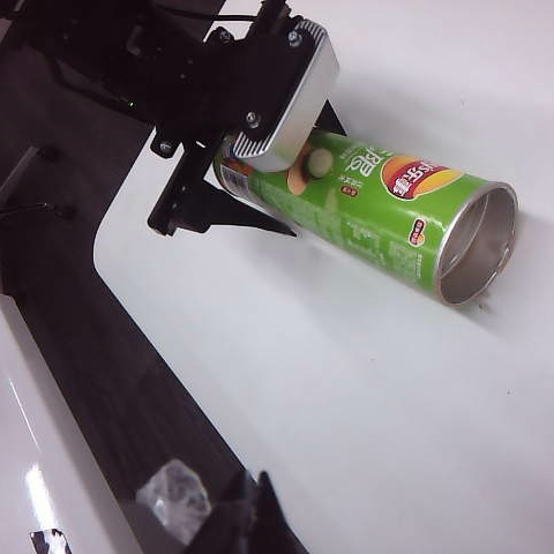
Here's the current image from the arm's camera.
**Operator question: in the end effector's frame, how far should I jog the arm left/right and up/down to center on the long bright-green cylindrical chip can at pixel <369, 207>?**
It's 4.1 centimetres to the right and 3.2 centimetres down.

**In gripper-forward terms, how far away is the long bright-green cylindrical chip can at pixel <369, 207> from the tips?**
Roughly 19.4 centimetres ahead of the tips.

